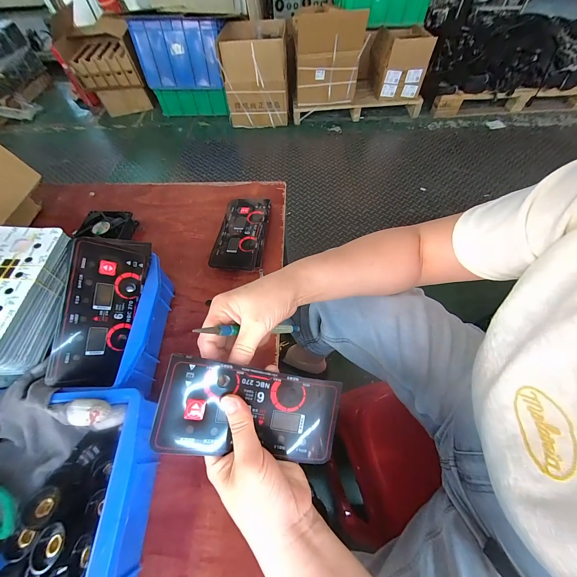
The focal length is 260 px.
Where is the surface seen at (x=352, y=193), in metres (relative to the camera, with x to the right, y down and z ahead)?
(0.374, -0.556, 1.514)

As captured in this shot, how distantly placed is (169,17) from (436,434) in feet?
7.441

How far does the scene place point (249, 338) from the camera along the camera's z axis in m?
0.238

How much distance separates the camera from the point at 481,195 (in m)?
1.503

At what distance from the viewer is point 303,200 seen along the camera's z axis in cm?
148.3

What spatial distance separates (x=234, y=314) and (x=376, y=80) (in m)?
2.260

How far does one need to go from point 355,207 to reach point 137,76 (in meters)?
1.823

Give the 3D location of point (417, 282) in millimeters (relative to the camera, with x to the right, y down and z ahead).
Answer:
(175, -8, 348)

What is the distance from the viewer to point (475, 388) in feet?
0.881

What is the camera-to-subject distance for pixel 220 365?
0.227 metres

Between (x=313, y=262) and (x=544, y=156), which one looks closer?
(x=313, y=262)

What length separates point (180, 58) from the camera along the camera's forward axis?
64.09 inches

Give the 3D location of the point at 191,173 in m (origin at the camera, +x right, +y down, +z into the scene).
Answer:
(-0.636, -0.753, 1.691)

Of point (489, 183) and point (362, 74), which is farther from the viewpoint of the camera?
point (362, 74)

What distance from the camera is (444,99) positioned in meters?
1.923

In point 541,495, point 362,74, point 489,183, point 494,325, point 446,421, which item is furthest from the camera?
point 362,74

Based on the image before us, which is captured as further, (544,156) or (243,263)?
(544,156)

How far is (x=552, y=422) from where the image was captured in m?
0.201

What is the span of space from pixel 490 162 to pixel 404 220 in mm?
855

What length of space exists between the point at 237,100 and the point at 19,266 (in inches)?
76.72

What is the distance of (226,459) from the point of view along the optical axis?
20.9 centimetres

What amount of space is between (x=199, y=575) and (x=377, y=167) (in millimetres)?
1893

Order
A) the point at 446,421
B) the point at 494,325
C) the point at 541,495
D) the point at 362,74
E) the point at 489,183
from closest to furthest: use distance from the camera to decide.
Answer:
the point at 541,495 → the point at 494,325 → the point at 446,421 → the point at 489,183 → the point at 362,74
